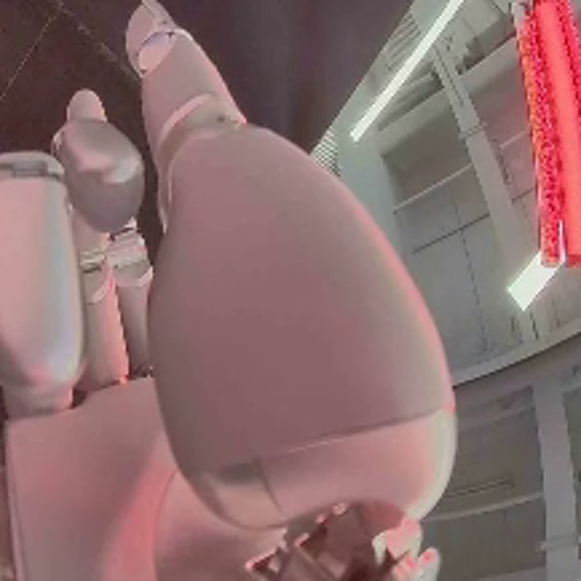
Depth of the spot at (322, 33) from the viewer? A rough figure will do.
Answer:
45 inches.
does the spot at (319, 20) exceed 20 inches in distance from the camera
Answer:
Yep.
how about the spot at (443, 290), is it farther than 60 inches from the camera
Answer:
Yep.
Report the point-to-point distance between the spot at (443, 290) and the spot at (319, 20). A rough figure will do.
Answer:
88 inches.
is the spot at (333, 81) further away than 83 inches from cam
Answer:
Nope.
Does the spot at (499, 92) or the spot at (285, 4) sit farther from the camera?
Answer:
The spot at (499, 92).
